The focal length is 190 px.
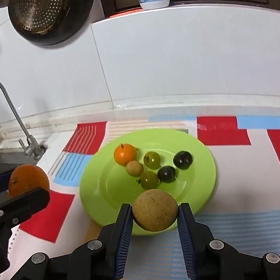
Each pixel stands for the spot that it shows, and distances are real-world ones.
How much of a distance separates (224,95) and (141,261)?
1.116 feet

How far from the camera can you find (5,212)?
93mm

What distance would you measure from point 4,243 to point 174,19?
375 millimetres

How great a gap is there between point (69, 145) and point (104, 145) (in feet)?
0.352

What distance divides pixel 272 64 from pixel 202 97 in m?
0.169

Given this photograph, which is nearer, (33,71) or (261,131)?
(261,131)

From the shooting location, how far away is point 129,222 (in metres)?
0.099

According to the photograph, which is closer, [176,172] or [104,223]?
[104,223]

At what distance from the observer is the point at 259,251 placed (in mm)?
168

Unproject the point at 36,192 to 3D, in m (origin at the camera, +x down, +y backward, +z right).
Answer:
(0.038, -0.125, -0.078)

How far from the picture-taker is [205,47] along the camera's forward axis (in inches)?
12.32

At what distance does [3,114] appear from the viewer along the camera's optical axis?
540 millimetres

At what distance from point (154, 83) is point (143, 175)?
20.4cm

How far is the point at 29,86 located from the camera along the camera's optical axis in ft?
1.474

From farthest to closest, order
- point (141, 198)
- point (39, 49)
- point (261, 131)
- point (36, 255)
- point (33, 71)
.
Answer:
point (33, 71), point (39, 49), point (261, 131), point (141, 198), point (36, 255)

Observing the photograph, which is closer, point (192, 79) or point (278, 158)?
point (278, 158)

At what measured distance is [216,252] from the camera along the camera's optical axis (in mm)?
62

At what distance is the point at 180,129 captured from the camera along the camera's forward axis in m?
0.380

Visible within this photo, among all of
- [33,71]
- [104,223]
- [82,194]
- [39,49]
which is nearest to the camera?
[104,223]

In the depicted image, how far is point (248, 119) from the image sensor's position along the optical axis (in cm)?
35.1

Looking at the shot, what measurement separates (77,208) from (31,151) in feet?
0.816

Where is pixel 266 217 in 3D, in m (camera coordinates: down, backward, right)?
(0.101, -0.200, 0.169)

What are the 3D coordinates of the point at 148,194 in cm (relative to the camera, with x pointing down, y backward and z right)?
(3.2, -10.9, 0.5)
